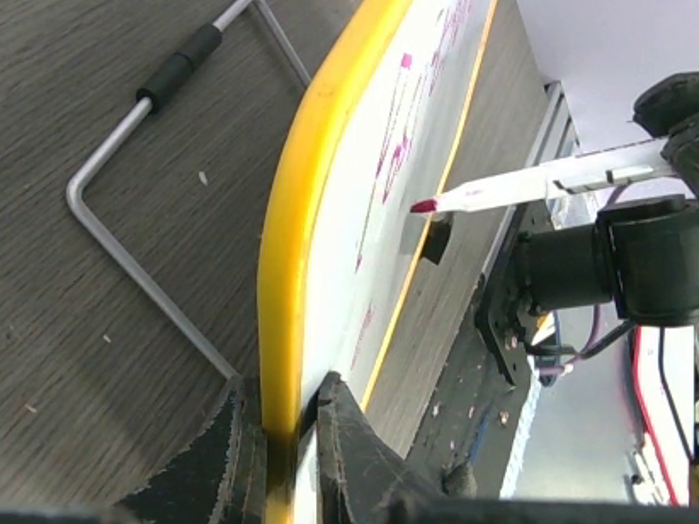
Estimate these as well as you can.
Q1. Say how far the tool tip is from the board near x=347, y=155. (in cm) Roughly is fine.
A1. Approximately 7 cm.

